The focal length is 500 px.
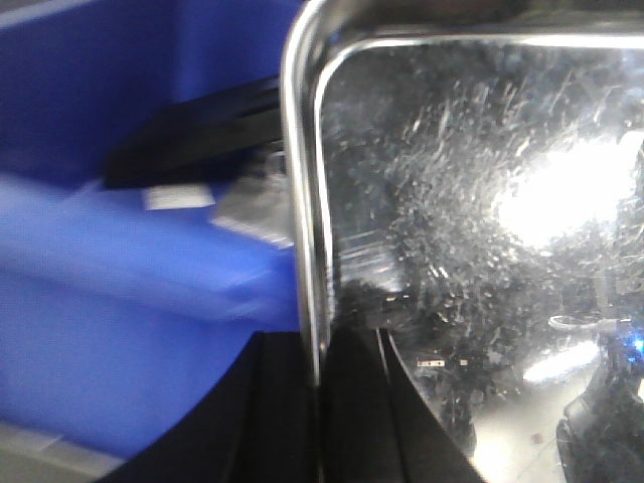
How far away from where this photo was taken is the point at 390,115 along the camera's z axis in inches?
6.45

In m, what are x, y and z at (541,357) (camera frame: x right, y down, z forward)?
(0.082, 0.048, 0.175)

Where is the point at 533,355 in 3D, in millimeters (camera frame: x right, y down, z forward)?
(79, 47, 175)

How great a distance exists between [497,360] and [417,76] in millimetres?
101

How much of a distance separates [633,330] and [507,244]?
0.04m

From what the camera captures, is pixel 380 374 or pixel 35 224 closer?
pixel 380 374

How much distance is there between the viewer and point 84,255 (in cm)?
18.7

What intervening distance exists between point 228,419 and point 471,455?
0.09 m

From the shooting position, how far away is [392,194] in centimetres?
16.5

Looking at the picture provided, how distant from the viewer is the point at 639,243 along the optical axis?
0.17 metres

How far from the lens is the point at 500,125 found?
17.3 cm

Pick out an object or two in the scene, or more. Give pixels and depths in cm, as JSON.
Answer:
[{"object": "shiny silver tray", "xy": [473, 201], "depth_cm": 17.2}]

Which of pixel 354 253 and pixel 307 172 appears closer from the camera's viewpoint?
pixel 307 172

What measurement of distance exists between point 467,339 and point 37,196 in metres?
0.16

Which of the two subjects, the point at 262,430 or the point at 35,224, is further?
the point at 35,224

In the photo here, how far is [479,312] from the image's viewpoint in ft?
0.57

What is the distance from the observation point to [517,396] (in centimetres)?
17.4

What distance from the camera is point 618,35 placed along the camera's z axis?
0.15 m
